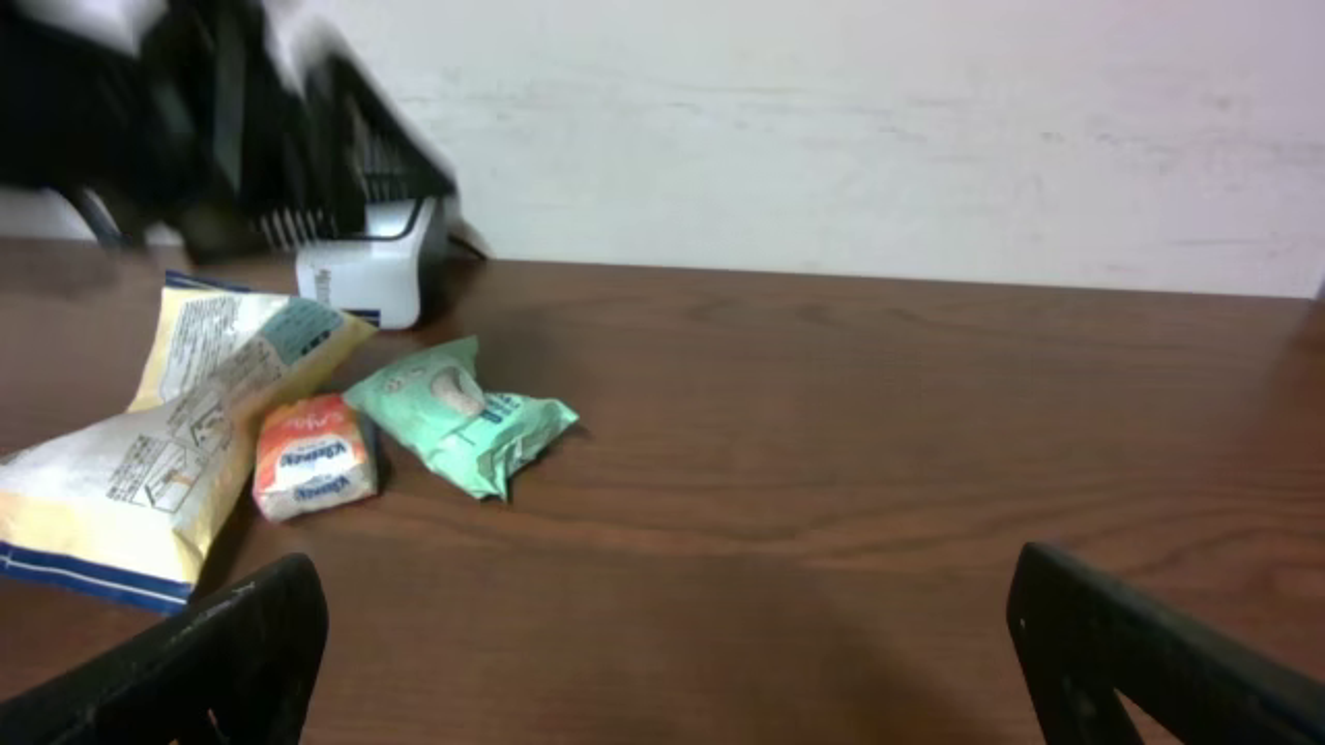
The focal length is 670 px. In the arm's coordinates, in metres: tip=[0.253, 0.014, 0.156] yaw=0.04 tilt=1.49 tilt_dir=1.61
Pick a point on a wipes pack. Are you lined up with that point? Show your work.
Wipes pack: at (116, 493)
Spot straight below the gripper: below the picture
Gap right in the picture ≈ -0.229 m
Gap up in the picture ≈ 0.151 m
Picture right, in the arm's axes = (cos(yaw), sin(yaw)) = (cos(0.04), sin(0.04)) = (0.999, 0.040)
Picture up, in the arm's axes = (-sin(yaw), cos(yaw)) = (-0.040, 0.999)
Move = gap right · picture right + gap up · picture up = -0.229 · (0.999, 0.040) + 0.151 · (-0.040, 0.999) = (-0.235, 0.142) m
Goal = tip + move = (0.253, 0.014) + (-0.235, 0.142) = (0.018, 0.156) m
Length of the move = √((-0.235)² + 0.142²) = 0.275 m
Lined up (within 0.02 m)? 0.275 ≥ 0.02, so no
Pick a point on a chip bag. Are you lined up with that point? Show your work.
Chip bag: at (477, 433)
Spot straight below the gripper: below the picture
Gap right in the picture ≈ -0.092 m
Gap up in the picture ≈ 0.214 m
Picture right, in the arm's axes = (cos(yaw), sin(yaw)) = (cos(0.04), sin(0.04)) = (0.999, 0.040)
Picture up, in the arm's axes = (-sin(yaw), cos(yaw)) = (-0.040, 0.999)
Move = gap right · picture right + gap up · picture up = -0.092 · (0.999, 0.040) + 0.214 · (-0.040, 0.999) = (-0.100, 0.210) m
Goal = tip + move = (0.253, 0.014) + (-0.100, 0.210) = (0.153, 0.224) m
Length of the move = √((-0.100)² + 0.210²) = 0.233 m
Lined up (within 0.02 m)? 0.233 ≥ 0.02, so no
